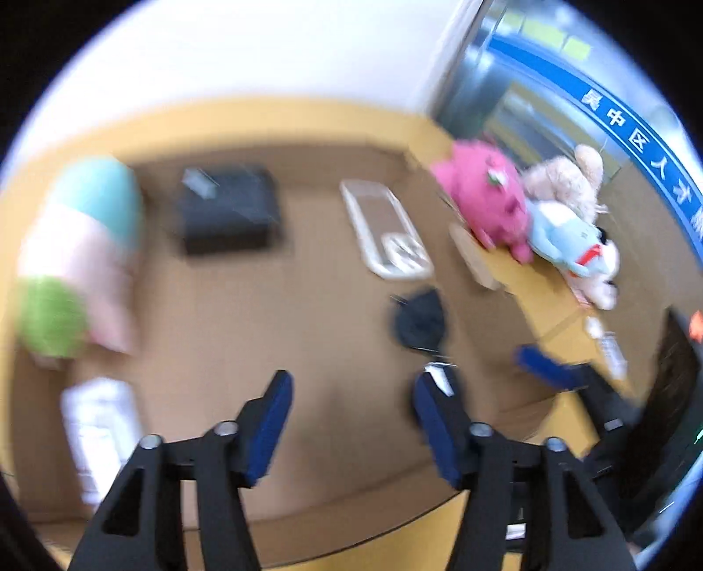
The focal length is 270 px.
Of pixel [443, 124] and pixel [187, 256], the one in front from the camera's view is pixel [187, 256].
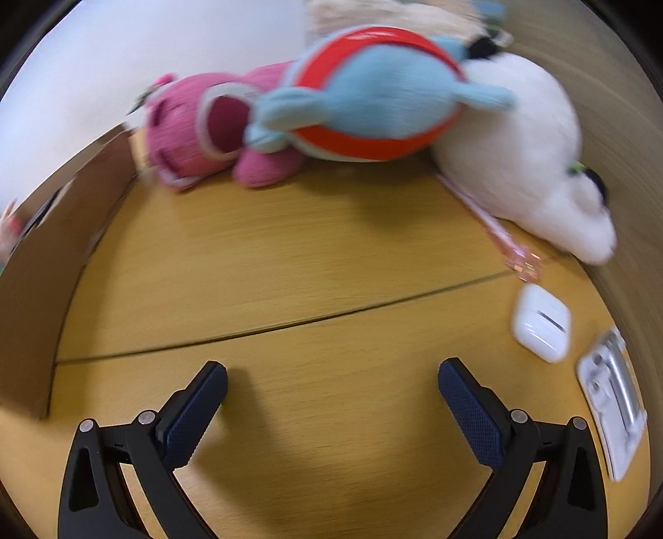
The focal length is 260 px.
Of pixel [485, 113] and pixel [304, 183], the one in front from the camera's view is pixel [485, 113].
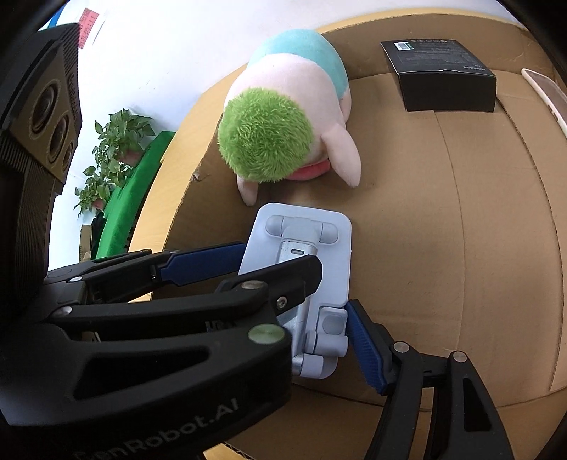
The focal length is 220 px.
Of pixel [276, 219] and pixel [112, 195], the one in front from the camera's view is pixel [276, 219].
